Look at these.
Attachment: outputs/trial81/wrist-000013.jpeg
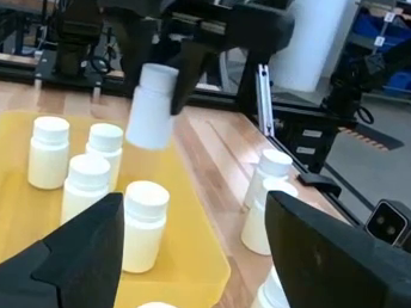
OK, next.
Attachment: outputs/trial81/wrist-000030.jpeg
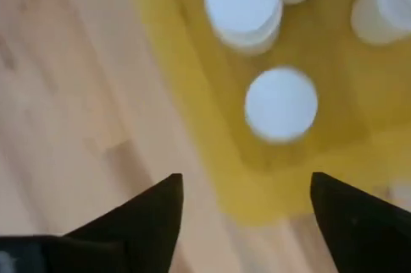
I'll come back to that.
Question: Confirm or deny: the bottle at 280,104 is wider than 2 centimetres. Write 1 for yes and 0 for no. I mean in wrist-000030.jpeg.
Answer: 1

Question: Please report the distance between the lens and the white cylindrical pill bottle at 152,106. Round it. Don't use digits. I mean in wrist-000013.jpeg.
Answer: Thirty-three centimetres

